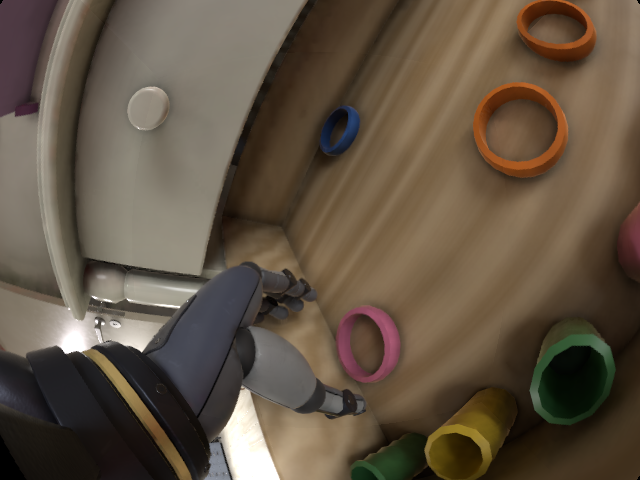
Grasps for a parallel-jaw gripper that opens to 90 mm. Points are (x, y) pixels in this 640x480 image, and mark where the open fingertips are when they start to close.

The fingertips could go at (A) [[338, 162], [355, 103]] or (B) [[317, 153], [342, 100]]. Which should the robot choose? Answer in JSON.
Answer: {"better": "A", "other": "slips"}

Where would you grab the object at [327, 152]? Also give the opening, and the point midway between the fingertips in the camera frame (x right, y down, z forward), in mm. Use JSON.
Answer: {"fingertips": [[327, 160], [356, 104]], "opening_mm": 90, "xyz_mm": [29, -147, 303]}

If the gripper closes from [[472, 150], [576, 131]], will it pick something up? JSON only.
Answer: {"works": true}

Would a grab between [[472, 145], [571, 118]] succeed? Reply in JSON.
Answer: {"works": true}

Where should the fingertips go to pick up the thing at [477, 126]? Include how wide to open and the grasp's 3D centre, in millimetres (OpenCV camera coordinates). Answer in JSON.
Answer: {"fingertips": [[470, 150], [572, 114]], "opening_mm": 90, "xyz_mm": [141, -76, 114]}

